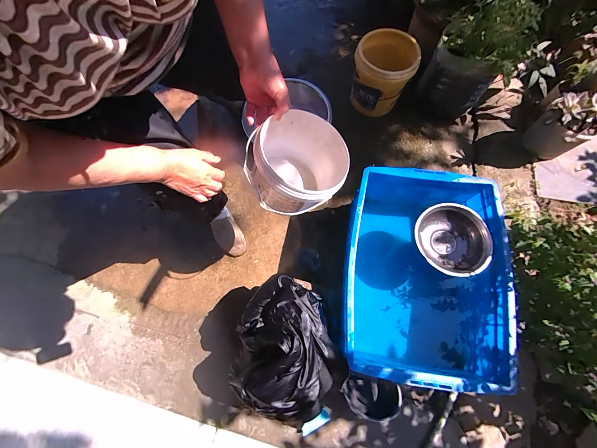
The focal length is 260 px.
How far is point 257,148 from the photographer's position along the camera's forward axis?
51.6 centimetres

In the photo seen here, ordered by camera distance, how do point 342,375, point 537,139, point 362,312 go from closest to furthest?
1. point 342,375
2. point 362,312
3. point 537,139

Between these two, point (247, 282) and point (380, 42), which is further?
point (380, 42)

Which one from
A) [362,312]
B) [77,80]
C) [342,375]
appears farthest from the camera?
[362,312]

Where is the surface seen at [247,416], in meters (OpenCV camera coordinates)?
(-0.167, 0.627, 0.850)

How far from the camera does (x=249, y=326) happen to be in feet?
2.319

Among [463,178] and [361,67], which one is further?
[361,67]

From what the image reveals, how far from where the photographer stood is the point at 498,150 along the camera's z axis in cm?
116.5

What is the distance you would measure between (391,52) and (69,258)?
5.182ft

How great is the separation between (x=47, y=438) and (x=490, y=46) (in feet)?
6.892

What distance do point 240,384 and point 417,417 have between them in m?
0.622

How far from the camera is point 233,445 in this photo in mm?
817

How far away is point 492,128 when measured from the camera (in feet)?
3.982

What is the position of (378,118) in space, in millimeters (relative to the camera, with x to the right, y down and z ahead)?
(395, -525, 1294)

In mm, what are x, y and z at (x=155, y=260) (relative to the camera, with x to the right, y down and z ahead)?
(-567, 146, 1035)

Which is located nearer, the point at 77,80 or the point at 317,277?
the point at 77,80

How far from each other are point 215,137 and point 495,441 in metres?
1.522

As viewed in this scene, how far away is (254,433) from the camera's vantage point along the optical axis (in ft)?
2.739

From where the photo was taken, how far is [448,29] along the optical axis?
1097 millimetres

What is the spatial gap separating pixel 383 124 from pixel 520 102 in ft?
2.073

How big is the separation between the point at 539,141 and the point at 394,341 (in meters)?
0.999

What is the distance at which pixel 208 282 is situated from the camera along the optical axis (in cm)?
102.2

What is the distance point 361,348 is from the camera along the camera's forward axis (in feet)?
2.972
